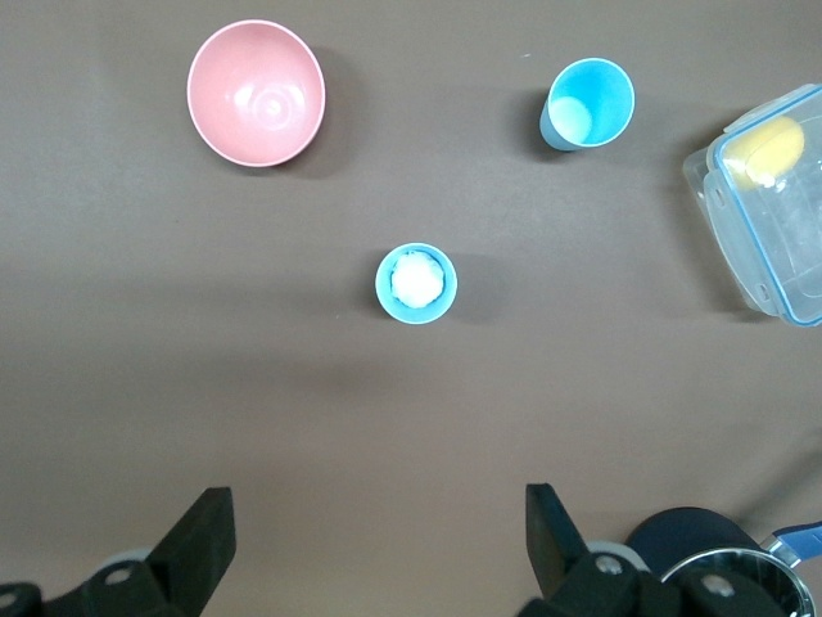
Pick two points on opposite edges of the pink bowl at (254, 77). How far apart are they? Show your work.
Actual size ≈ 13.2 cm
Edges: (188, 93), (324, 93)
Size in pixels = 324 - 188 = 136 px
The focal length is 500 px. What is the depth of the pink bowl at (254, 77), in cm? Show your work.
Distance = focal length × actual size / size in pixels = 500 × 13.2 / 136 = 48.5 cm
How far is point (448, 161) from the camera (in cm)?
52.7
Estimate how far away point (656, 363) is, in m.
0.55
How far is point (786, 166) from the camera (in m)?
0.47
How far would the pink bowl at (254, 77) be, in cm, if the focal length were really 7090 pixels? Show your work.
Distance = focal length × actual size / size in pixels = 7090 × 13.2 / 136 = 688.1 cm
